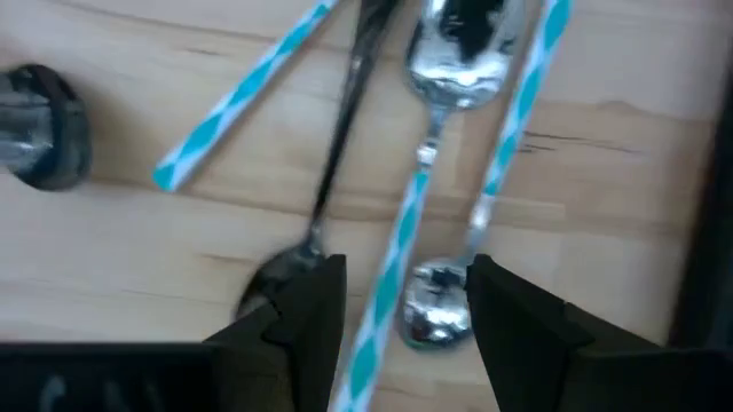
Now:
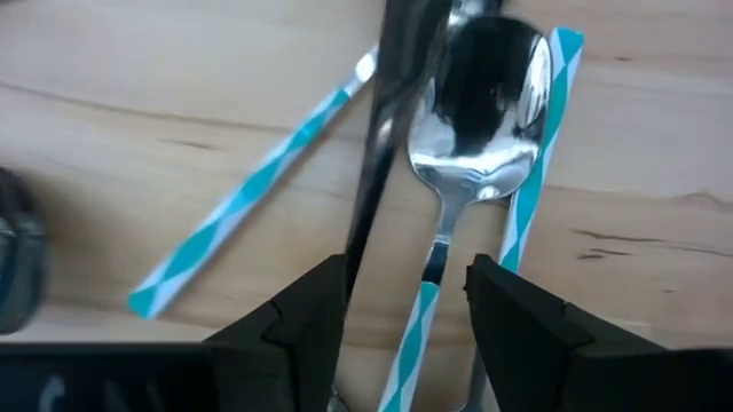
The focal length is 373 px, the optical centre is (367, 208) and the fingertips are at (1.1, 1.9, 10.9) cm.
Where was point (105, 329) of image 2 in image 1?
[132, 202]
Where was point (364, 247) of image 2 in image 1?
[346, 140]
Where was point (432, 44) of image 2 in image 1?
out of view
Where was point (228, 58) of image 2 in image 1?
out of view
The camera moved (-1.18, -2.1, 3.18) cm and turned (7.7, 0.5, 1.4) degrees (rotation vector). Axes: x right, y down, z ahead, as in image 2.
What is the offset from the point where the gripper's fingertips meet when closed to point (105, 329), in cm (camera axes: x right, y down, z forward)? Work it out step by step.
Same point in image 1: (132, 202)
Lens distortion: small
Corrected for the turn = (132, 202) rotated by (-7.7, -0.5, -1.4) degrees = (126, 258)
Disparity in y = 258 - 329 = -71 px
Pixels from centre = 258 - 208 = 50 px
Depth = (focal length * move down - pixels from centre * move ahead) / disparity = (373 * (-2.1) - 50 * 3.18) / (-71) = (-783.3 - 159) / (-71) = -942.3 / (-71) = 13.3 cm
Right of the camera: about -9.5 cm
Down from the camera: about 4.3 cm
From the fingertips = (right, down, depth) - fingertips = (-9.5, 4.3, 13.3) - (1.1, 1.9, 10.9) = (-10.6, 2.4, 2.4) cm
If I closed now, would that point be between the fingertips? no
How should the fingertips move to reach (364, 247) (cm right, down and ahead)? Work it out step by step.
Same point in image 1: (346, 140)
Lens distortion: small
Corrected for the turn = (346, 140) rotated by (-7.7, -0.5, -1.4) degrees = (342, 191)
Disparity in y = 191 - 247 = -56 px
Pixels from centre = 191 - 208 = -17 px
Depth = (focal length * move down - pixels from centre * move ahead) / disparity = (373 * (-2.1) - (-17) * 3.18) / (-56) = (-783.3 - (-54.06)) / (-56) = -729.24 / (-56) = 13.0 cm
Right of the camera = (x - centre x) * depth / focal length = (364 - 367) * 13.0 / 373 = -0.1 cm
Down from the camera = (y - centre y) * depth / focal length = (247 - 208) * 13.0 / 373 = 1.4 cm
From the fingertips = (right, down, depth) - fingertips = (-0.1, 1.4, 13.0) - (1.1, 1.9, 10.9) = (-1.2, -0.5, 2.1) cm
If I closed now, would that point be between the fingertips? no
